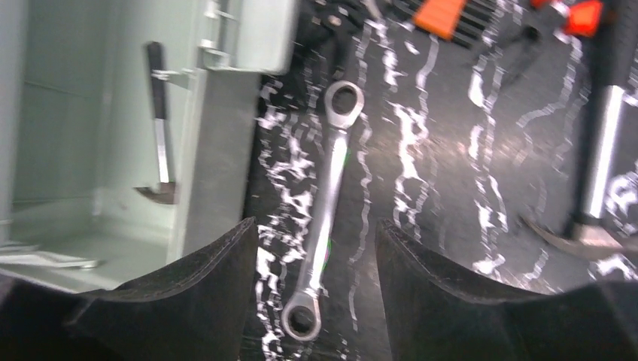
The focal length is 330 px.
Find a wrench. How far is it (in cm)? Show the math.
Position in the image: (299, 315)
Endpoints: (297, 340), (347, 81)
Span in pixels = √((347 − 297)² + (340 − 81)²) = 264 px
True span ≈ 23.3 cm
Depth = focal length × true span ÷ span in pixels = 330 × 23.3 ÷ 264 = 29.1 cm
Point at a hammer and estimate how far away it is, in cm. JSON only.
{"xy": [592, 244], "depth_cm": 22.4}
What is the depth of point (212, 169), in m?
0.238
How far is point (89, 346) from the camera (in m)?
0.045
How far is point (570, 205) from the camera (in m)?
0.242
